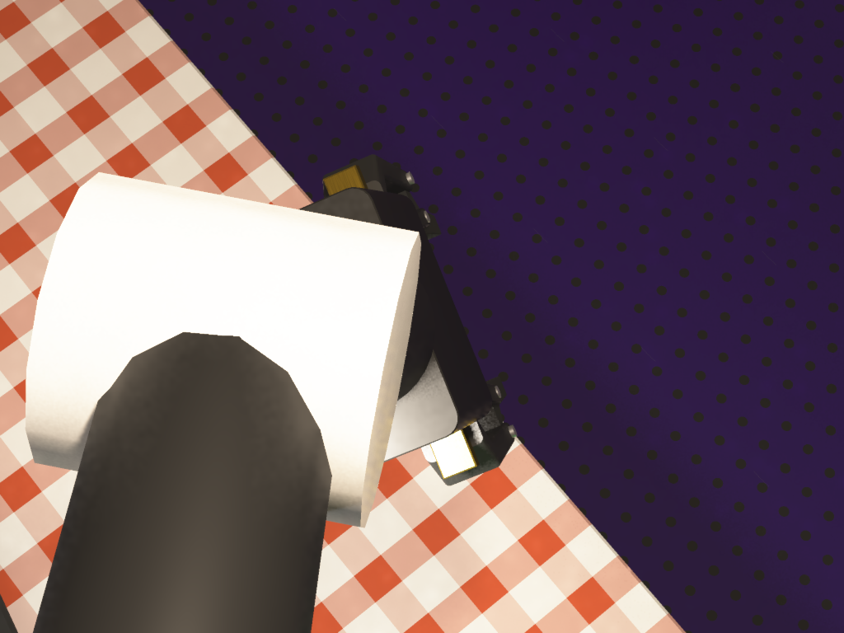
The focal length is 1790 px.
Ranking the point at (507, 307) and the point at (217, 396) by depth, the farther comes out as the point at (507, 307).
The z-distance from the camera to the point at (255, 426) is 14.0 inches.
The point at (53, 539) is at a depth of 39.0 inches.
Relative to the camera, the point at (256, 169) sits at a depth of 42.2 inches.
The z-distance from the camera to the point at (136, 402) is 14.2 inches.
